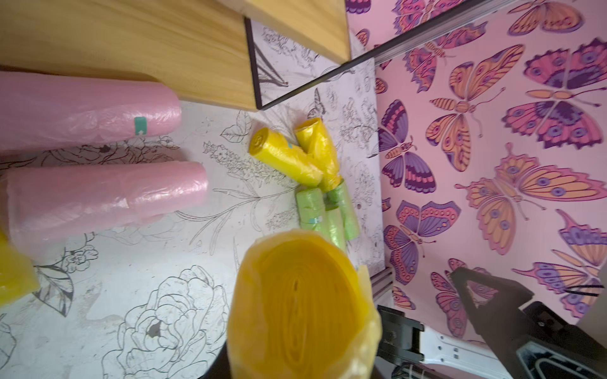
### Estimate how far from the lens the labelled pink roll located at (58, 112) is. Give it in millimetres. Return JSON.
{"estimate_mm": 165}

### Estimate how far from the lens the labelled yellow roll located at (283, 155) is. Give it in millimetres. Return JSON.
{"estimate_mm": 340}

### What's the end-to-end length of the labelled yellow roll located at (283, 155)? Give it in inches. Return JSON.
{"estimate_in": 5.6}

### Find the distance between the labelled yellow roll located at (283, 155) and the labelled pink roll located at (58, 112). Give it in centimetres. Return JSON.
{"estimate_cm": 24.2}

